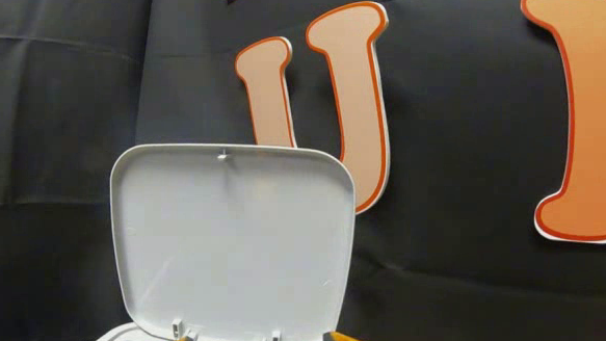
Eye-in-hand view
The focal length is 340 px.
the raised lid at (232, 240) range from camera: 9.7 inches
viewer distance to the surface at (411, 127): 15.2 inches
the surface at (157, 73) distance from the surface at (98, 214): 15.2 inches
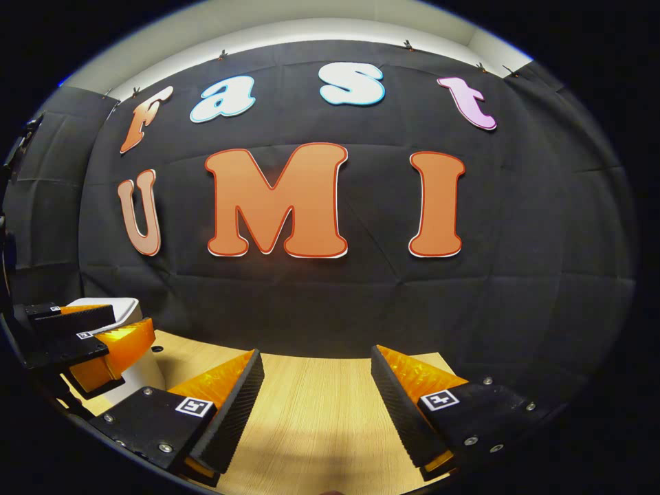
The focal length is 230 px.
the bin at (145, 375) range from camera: 9.9 inches
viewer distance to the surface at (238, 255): 20.6 inches
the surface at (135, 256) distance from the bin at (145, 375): 19.4 inches
